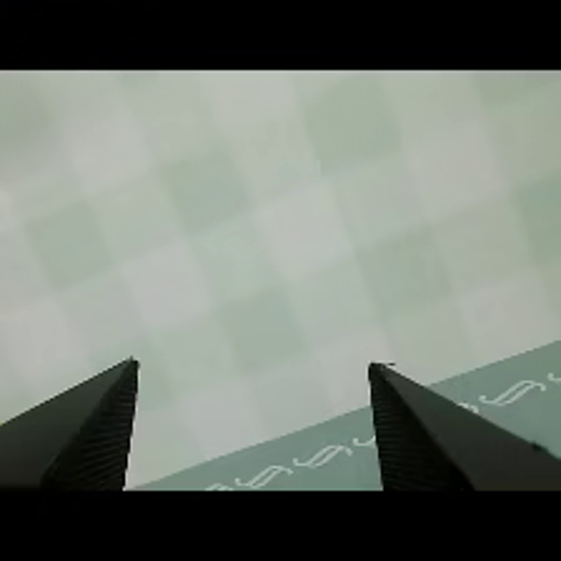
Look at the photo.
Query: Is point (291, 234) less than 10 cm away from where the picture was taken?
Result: No
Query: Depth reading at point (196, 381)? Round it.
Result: Approx. 32 cm
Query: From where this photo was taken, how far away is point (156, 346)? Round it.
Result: Approx. 32 cm
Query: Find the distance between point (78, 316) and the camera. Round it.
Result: Approx. 32 cm
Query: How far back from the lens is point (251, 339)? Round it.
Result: Approx. 32 cm
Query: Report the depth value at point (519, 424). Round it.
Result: Approx. 31 cm
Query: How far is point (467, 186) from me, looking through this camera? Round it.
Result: Approx. 29 cm
